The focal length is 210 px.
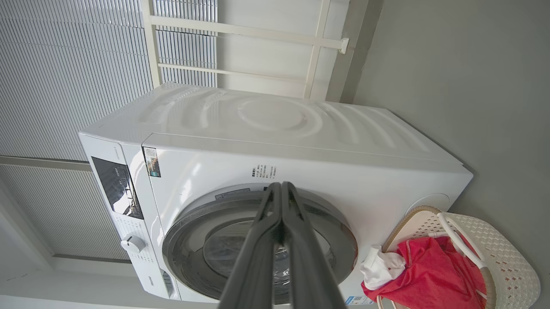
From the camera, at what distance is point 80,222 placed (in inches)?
74.34

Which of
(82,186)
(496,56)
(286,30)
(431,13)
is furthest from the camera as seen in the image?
(82,186)

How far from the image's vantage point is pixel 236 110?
1.991ft

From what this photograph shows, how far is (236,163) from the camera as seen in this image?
0.42 metres

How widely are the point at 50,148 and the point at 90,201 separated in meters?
0.52

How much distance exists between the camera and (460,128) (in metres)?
0.52

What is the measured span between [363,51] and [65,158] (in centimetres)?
218.6

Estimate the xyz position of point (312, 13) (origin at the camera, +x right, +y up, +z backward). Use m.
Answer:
(0.204, 0.851, -1.131)

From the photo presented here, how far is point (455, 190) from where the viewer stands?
1.543ft

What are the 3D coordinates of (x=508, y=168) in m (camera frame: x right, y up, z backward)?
(0.470, 0.003, -0.401)

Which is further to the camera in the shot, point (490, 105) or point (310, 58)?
point (310, 58)

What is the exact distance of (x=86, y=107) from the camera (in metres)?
1.37

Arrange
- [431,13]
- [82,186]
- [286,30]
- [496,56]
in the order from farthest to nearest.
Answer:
[82,186], [286,30], [431,13], [496,56]

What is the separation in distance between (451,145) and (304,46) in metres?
0.98

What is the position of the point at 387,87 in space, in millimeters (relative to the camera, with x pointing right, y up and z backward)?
(462, 339, -856)

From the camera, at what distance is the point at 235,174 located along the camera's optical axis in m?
0.44

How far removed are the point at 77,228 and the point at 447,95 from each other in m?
2.81

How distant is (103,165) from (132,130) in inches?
3.62

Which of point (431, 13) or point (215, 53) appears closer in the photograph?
point (431, 13)

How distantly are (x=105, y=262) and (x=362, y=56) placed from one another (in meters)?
2.88

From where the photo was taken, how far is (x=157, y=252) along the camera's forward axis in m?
0.57

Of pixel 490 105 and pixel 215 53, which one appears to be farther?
pixel 215 53

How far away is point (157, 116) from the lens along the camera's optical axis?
50.8 cm
